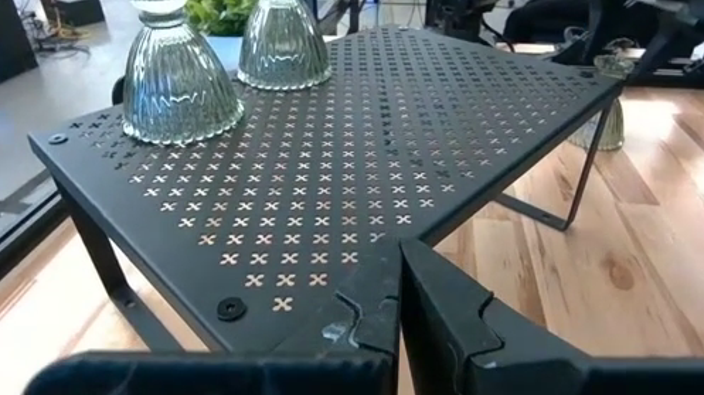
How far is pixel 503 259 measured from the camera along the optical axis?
1.289 ft

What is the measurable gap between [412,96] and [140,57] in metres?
0.170

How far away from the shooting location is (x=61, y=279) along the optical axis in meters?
0.379

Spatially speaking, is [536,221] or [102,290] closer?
[102,290]

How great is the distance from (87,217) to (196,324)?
0.204 metres

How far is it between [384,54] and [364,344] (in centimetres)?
35.4

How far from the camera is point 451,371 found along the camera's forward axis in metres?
0.066

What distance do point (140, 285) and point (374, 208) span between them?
257mm

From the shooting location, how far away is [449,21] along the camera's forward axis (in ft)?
2.094

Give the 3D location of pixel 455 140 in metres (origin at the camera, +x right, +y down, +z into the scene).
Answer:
(0.059, -0.033, 0.263)

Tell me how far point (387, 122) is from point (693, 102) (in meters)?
0.621

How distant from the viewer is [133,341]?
329 mm

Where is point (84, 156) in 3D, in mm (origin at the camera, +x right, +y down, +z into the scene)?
(-145, -22, 249)

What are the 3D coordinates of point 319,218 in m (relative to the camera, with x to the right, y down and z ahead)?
(-0.014, 0.009, 0.205)

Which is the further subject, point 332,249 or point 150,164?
point 150,164

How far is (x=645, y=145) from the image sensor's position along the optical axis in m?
0.555

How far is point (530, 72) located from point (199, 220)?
0.272m

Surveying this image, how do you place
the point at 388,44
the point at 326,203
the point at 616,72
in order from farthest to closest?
the point at 616,72
the point at 388,44
the point at 326,203

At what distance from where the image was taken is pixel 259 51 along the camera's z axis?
31.5 cm

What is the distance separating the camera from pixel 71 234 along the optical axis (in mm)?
428

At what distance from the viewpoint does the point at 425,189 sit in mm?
224

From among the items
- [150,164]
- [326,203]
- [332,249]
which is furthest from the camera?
[150,164]

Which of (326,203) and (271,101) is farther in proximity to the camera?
(271,101)
